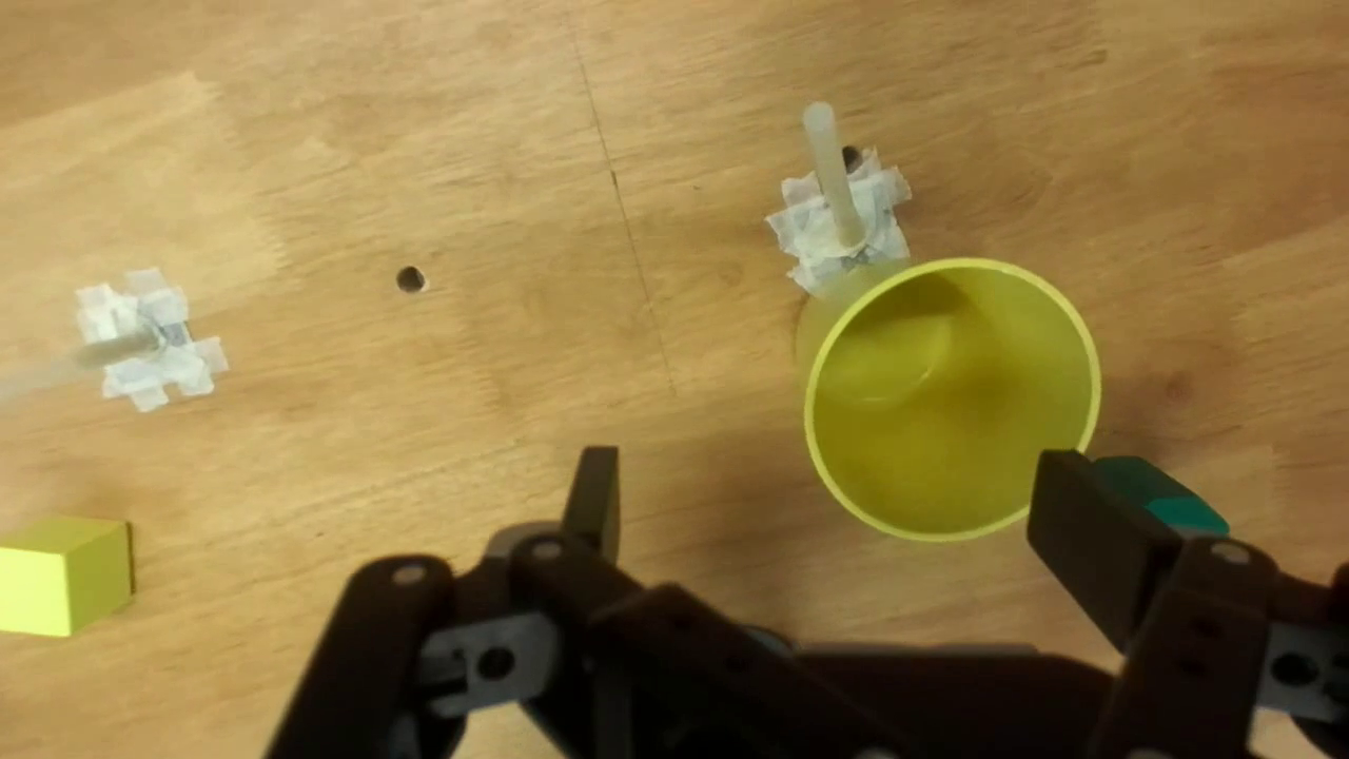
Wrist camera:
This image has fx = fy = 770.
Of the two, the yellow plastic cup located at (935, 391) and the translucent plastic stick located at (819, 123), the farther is the yellow plastic cup.
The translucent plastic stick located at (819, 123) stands 86 mm high.
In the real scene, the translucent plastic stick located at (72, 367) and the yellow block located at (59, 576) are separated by 87 mm, point to point.
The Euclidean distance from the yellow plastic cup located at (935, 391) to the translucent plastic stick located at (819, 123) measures 128 mm.
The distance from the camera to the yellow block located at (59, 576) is 274 mm.
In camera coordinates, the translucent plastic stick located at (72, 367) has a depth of 239 mm.
